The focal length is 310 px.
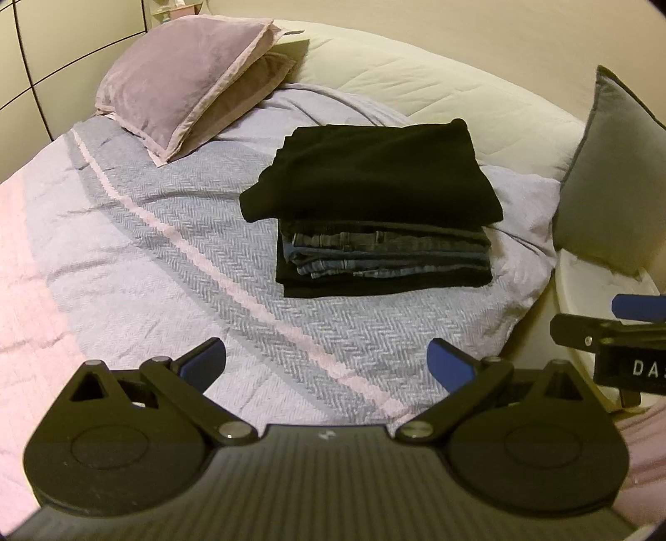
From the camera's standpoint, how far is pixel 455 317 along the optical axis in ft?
1.41

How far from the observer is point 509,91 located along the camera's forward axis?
0.57 m

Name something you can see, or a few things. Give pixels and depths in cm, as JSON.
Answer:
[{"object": "black top garment", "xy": [375, 175], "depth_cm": 44.6}]

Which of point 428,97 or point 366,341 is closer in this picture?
point 366,341

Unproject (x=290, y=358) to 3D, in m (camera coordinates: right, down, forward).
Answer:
(-0.061, 0.108, 0.412)

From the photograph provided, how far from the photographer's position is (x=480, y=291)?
466mm

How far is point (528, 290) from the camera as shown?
503 mm

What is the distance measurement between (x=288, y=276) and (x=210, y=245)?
0.17 meters

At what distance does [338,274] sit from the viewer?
46.5 cm

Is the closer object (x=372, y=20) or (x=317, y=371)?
(x=317, y=371)

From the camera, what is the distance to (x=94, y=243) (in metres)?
0.53

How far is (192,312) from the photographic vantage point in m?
0.45

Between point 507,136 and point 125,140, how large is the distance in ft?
3.50

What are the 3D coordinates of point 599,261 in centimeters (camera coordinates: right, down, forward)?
(64.8, -4.7, 55.6)

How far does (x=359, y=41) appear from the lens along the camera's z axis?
27.69 inches

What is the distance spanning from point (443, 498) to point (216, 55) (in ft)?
3.04

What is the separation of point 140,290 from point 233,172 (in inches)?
12.91
